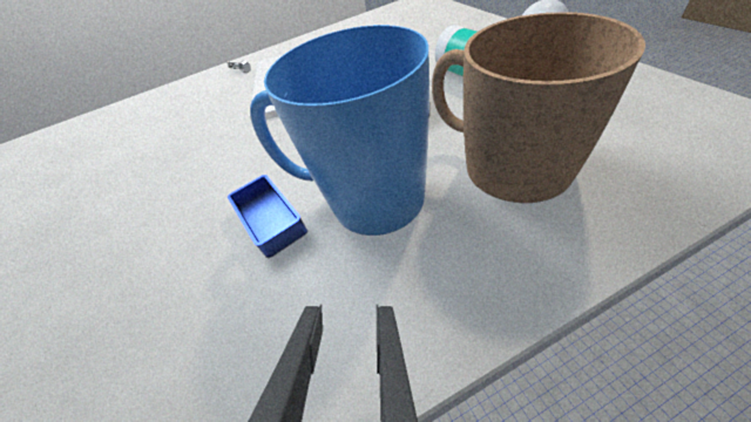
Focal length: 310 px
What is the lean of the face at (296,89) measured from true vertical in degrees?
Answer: 2°.
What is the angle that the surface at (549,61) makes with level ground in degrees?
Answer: 88°.
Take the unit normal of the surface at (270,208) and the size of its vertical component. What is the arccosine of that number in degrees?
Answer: 0°.
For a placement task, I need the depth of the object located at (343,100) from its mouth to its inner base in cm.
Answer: 10.9 centimetres.
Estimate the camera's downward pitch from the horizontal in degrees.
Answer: 48°.
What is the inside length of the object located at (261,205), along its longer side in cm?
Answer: 6.8 centimetres.
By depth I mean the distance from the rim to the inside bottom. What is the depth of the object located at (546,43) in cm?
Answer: 9.1 centimetres.
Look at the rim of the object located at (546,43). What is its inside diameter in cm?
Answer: 8.7 centimetres.
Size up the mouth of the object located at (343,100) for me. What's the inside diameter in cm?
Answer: 8.9 centimetres.
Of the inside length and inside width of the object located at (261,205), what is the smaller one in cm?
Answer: 3.3 centimetres.
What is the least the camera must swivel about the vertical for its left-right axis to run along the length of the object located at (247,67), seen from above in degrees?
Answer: 30°.
